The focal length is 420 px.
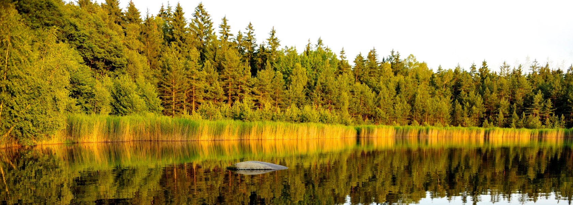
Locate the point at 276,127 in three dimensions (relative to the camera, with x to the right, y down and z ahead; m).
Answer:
(-0.86, 2.18, 35.66)

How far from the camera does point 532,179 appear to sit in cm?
1401

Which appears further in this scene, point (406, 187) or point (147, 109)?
point (147, 109)

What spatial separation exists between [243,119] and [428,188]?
112ft

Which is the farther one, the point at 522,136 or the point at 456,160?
the point at 522,136

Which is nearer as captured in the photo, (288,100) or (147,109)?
(147,109)

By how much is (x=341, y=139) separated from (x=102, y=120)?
21146 mm

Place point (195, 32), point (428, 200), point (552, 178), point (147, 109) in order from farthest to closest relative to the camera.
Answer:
point (195, 32) → point (147, 109) → point (552, 178) → point (428, 200)

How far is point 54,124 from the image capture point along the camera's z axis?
23.5 m

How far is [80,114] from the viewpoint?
93.4ft

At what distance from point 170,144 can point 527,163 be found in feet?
69.0

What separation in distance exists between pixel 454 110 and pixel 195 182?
2931 inches

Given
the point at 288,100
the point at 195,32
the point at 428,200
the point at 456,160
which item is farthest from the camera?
the point at 195,32

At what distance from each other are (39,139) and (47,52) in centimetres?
532

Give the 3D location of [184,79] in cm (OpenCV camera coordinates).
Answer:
(-1288, -289, 5225)

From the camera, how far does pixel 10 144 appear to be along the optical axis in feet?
76.7

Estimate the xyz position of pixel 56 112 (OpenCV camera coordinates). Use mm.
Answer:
(-13201, 578, 23891)

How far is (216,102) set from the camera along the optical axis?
5544cm

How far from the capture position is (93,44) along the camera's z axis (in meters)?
45.4

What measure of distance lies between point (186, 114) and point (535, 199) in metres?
34.7

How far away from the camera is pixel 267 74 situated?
60.7 meters

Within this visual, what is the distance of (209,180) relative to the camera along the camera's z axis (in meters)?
12.6

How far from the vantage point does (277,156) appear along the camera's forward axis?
20.2 metres
